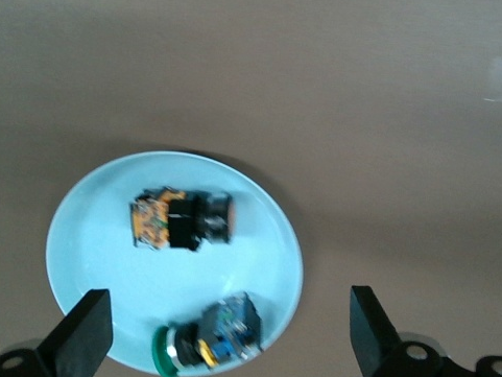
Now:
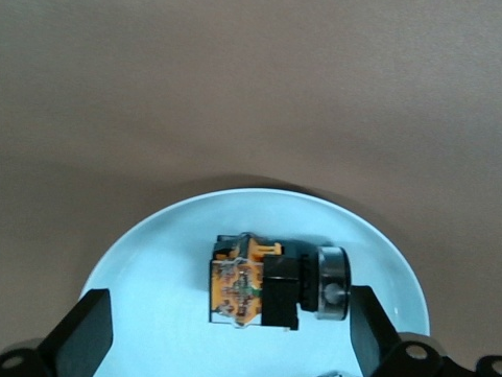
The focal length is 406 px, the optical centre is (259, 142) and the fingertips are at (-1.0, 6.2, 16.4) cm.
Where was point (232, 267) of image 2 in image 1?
[147, 207]
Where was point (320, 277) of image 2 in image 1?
[208, 213]
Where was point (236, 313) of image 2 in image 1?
[153, 240]
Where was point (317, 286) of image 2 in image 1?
[205, 219]
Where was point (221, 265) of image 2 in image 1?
[138, 205]
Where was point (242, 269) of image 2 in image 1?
[154, 209]
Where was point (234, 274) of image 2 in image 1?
[148, 212]
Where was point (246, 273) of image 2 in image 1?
[157, 211]
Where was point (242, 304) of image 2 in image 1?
[156, 233]
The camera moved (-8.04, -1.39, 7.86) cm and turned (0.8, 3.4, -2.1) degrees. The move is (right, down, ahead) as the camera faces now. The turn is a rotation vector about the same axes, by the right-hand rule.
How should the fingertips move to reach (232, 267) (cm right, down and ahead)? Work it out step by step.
Match in image 1: (147, 207)
Lens distortion: small
Without the rotation = (147, 207) rotated by (-0.8, -3.4, 2.1) degrees = (118, 209)
Shift in x = 118 - 232 = -114 px
Pixels from centre = 118 - 259 = -141 px
Depth = (focal length · move right - pixels from centre · move ahead) / shift = (406 · (-8.04) - (-141) · 7.86) / (-114) = (-3264.24 - (-1108.26)) / (-114) = -2155.98 / (-114) = 18.9 cm
Right of the camera = (x - centre x) · depth / focal length = (232 - 259) · 18.9 / 406 = -1.3 cm
Down from the camera = (y - centre y) · depth / focal length = (267 - 142) · 18.9 / 406 = 5.8 cm
From the fingertips = (right, down, depth) - fingertips = (-1.3, 5.8, 18.9) - (-1.0, 6.2, 16.4) = (-0.3, -0.4, 2.5) cm
Between the fingers? no
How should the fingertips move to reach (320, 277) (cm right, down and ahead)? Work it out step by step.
Match in image 1: (208, 213)
Lens distortion: small
Without the rotation = (208, 213) rotated by (-0.8, -3.4, 2.1) degrees = (180, 217)
Shift in x = 180 - 320 = -140 px
Pixels from centre = 180 - 259 = -79 px
Depth = (focal length · move right - pixels from centre · move ahead) / shift = (406 · (-8.04) - (-79) · 7.86) / (-140) = (-3264.24 - (-620.94)) / (-140) = -2643.3 / (-140) = 18.9 cm
Right of the camera = (x - centre x) · depth / focal length = (320 - 259) · 18.9 / 406 = 2.8 cm
Down from the camera = (y - centre y) · depth / focal length = (277 - 142) · 18.9 / 406 = 6.3 cm
From the fingertips = (right, down, depth) - fingertips = (2.8, 6.3, 18.9) - (-1.0, 6.2, 16.4) = (3.8, 0.1, 2.5) cm
Between the fingers? no
